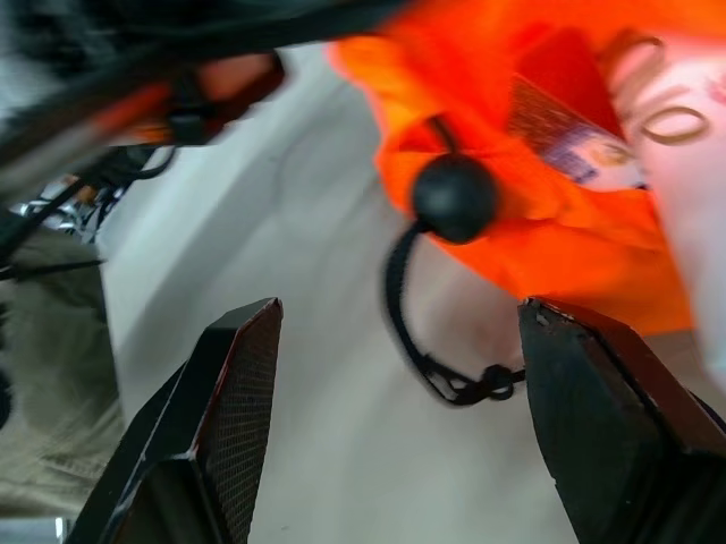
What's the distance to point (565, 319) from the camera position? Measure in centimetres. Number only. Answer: 8.1
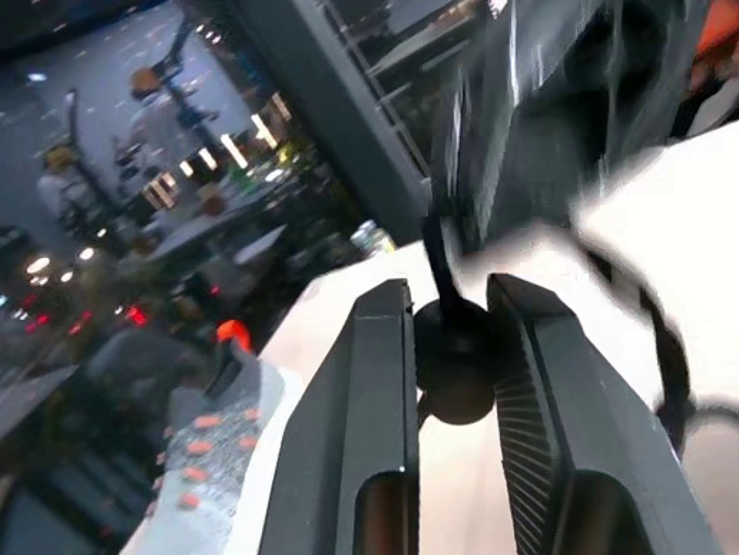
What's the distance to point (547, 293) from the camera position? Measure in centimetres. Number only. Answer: 8.9
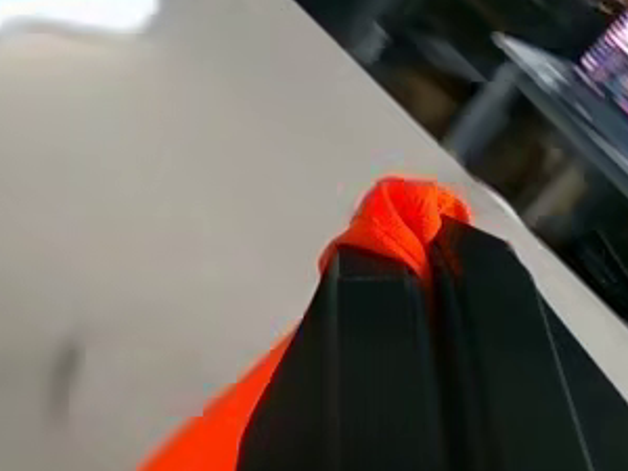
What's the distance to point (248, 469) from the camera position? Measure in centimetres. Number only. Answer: 6.5
